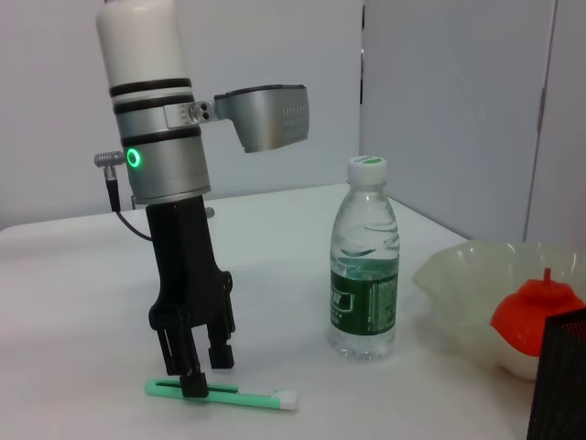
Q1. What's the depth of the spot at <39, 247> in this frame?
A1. 0.762 m.

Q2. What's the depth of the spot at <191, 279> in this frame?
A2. 0.395 m.

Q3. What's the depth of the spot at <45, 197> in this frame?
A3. 0.868 m.

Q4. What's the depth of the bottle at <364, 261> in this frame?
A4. 0.464 m.

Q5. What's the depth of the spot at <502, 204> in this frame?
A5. 0.700 m.

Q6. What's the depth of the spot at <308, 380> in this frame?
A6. 0.476 m.

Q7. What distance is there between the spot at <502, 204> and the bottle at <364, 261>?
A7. 0.314 m.

